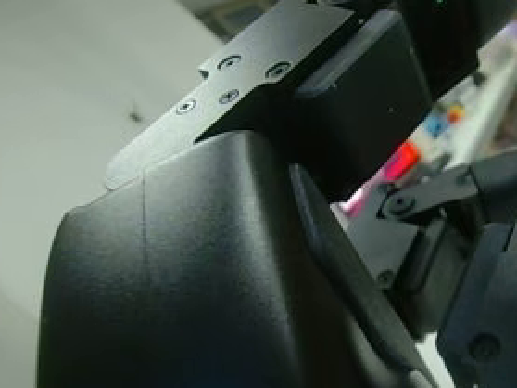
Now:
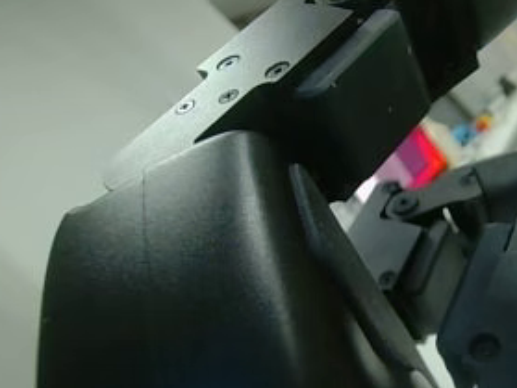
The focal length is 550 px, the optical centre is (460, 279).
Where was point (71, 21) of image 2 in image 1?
[26, 17]
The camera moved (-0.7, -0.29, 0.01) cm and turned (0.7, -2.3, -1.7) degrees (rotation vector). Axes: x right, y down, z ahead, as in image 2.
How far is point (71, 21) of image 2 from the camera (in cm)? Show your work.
Same point in image 1: (26, 17)
Lens distortion: too large to triangulate
Estimated depth: about 219.4 cm
